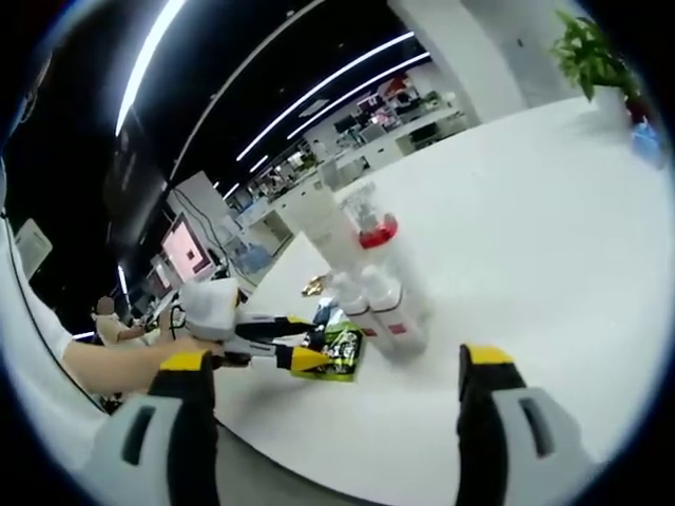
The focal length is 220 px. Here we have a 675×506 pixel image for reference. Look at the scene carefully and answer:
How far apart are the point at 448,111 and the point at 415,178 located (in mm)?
2098

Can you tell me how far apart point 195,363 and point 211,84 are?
10.859 feet

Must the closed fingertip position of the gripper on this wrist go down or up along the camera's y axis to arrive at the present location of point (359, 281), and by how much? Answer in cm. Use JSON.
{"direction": "up", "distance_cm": 2.9}

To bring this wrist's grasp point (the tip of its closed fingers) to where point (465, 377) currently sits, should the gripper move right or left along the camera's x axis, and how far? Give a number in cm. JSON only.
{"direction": "right", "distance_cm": 4.2}

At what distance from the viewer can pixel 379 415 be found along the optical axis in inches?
6.82

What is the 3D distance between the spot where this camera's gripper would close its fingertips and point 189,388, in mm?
96

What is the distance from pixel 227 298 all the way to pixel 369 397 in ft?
0.654

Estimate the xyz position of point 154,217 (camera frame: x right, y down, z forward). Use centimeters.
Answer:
(-60.8, -11.5, 55.4)

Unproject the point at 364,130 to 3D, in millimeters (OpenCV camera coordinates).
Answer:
(521, -2203, 3550)

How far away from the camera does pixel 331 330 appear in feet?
1.057

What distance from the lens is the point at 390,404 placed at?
178 mm

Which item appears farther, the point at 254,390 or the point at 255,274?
the point at 255,274

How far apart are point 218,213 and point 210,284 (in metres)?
4.576

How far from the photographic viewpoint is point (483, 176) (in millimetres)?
409

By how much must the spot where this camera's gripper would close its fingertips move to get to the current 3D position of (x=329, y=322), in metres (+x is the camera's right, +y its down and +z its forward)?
(-0.021, 0.057, 0.216)

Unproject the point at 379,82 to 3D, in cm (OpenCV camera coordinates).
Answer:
(103.3, -401.2, 404.0)

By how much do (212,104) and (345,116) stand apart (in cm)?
318.7

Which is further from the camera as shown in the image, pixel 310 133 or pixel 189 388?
pixel 310 133

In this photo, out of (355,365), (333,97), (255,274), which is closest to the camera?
(355,365)

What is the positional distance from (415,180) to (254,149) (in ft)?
16.944

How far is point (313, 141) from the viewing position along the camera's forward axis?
189.68 inches

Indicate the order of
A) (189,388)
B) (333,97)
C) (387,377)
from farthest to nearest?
1. (333,97)
2. (387,377)
3. (189,388)

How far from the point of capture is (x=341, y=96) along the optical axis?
4295 mm

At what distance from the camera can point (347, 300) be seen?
203mm

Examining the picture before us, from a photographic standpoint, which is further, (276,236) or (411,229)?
(276,236)

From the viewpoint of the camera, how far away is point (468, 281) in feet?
0.794

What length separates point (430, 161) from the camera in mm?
720
